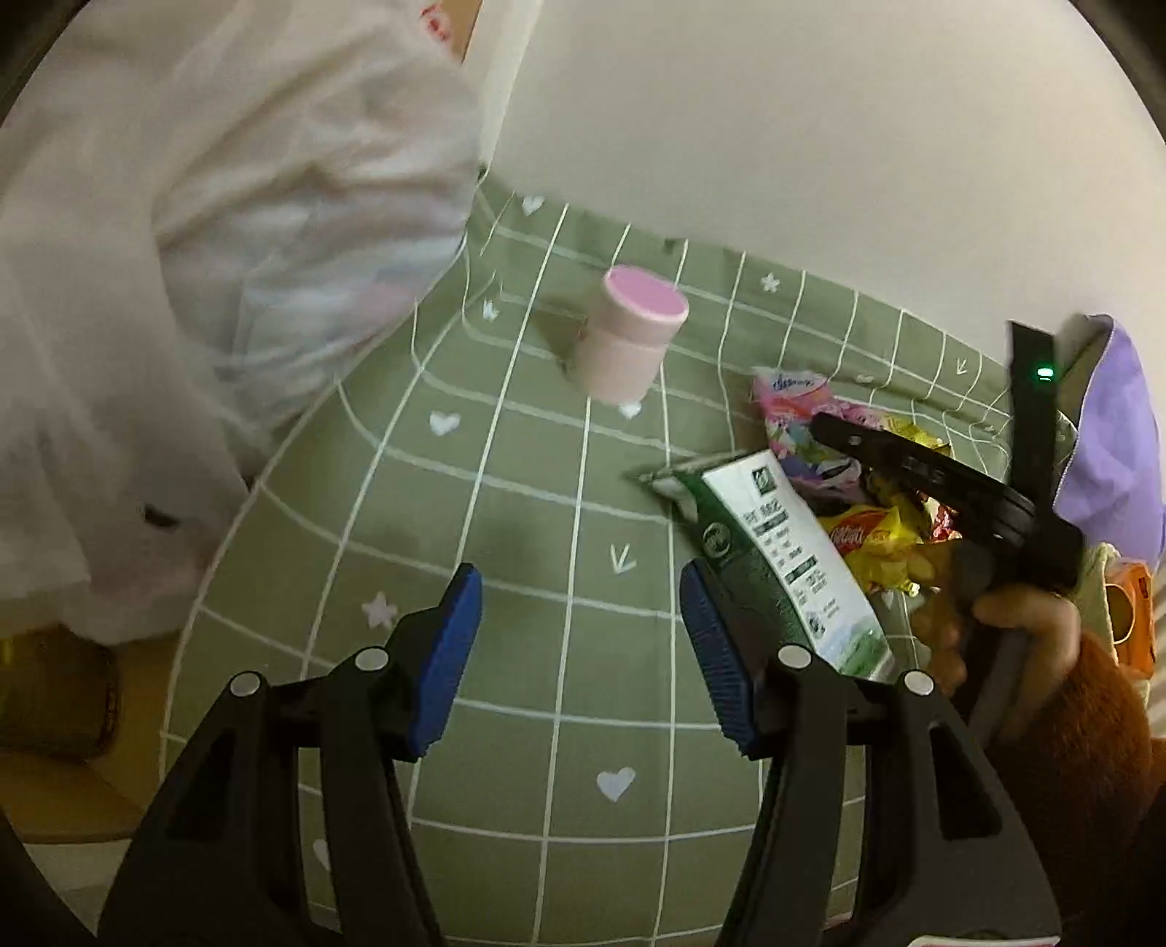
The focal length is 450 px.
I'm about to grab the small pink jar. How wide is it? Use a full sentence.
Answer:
To fit around the small pink jar, the fingers should spread 5 centimeters.
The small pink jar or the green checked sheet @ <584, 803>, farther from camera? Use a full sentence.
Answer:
From the camera's viewpoint, the farther of the small pink jar and the green checked sheet is the small pink jar.
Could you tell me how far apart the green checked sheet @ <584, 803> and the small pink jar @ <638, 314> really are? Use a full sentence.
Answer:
Measured in 3D, the distance from the green checked sheet @ <584, 803> to the small pink jar @ <638, 314> is 22 centimeters.
